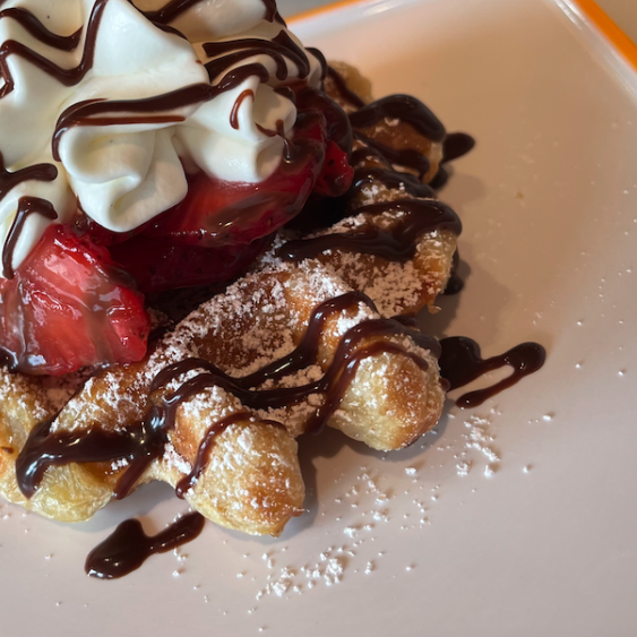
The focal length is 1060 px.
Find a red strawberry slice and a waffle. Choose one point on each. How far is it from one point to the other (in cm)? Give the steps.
Red strawberry slice: at (246, 200), depth ~ 20.3 cm
Waffle: at (199, 360), depth ~ 20.3 cm
Difference across the image ~ 3.2 cm
Depth difference = 20.3 - 20.3 = 0.0 cm
Total distance = sqrt(difference across the image**2 + depth difference**2) = sqrt(3.2**2 + 0.0**2) = 3.2 cm
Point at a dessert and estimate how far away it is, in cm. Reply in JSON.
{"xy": [154, 244], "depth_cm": 20.8}
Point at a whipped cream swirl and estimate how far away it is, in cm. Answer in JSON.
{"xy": [102, 89], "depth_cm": 20.0}
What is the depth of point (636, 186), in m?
0.227
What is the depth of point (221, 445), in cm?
19.0
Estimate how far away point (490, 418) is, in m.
0.201
